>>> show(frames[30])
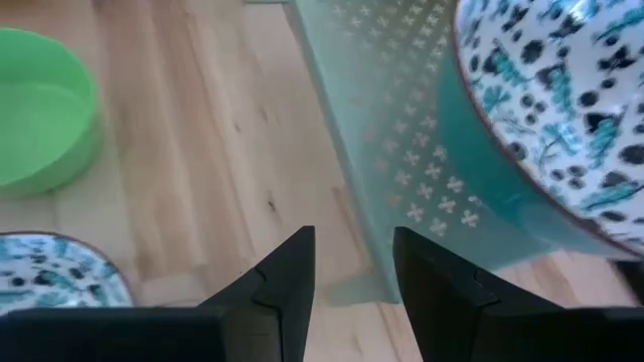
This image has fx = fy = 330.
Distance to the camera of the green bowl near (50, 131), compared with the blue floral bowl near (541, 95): farther.
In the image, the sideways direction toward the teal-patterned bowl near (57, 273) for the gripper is left.
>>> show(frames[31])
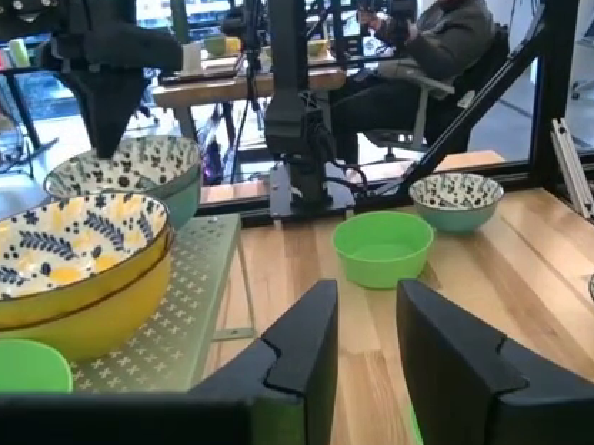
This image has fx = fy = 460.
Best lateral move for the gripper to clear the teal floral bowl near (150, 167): right.
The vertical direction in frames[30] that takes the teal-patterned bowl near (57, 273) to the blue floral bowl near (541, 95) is up.
